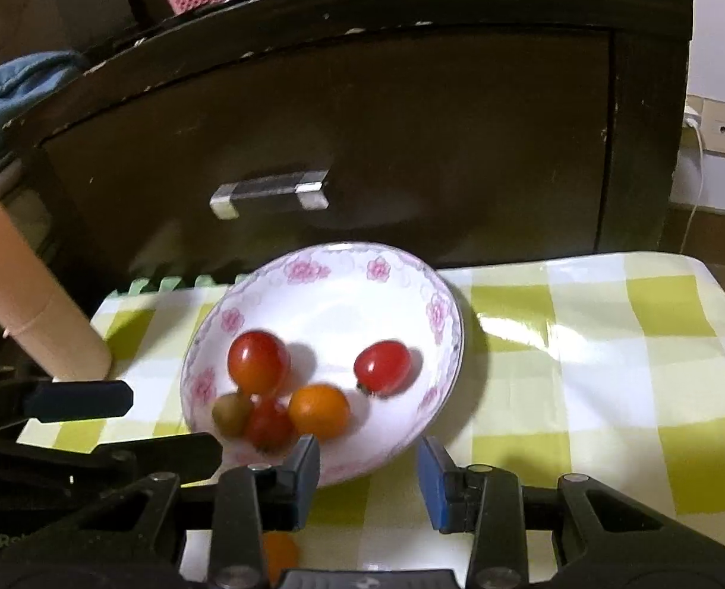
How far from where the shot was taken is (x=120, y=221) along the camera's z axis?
379mm

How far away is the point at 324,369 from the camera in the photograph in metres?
0.293

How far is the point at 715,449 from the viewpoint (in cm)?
18.0

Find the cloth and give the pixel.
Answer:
(631, 377)

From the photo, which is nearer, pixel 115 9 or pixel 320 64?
pixel 320 64

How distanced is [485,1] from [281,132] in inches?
6.22

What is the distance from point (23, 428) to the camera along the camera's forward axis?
0.324 metres

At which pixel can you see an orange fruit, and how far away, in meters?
[319, 410], 0.240 meters

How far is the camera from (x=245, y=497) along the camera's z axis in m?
0.079

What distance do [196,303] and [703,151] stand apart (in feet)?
2.524

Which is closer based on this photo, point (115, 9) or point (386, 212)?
point (386, 212)

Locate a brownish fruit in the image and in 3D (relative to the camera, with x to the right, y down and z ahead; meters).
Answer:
(233, 413), at (-0.077, 0.070, 0.249)

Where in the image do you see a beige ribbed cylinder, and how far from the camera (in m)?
[24,300], 0.262 m

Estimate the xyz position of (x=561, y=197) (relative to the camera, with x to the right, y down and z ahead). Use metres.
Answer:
(0.131, -0.067, 0.269)

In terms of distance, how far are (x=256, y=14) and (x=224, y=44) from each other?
0.101 feet

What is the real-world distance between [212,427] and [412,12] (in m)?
0.273

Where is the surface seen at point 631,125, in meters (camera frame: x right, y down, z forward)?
(0.160, -0.107, 0.217)

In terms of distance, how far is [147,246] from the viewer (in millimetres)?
395

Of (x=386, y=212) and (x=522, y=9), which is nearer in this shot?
(x=522, y=9)

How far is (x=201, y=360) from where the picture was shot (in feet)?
0.965

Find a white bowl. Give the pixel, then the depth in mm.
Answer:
(304,271), 338 mm

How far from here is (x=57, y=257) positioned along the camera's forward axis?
418mm
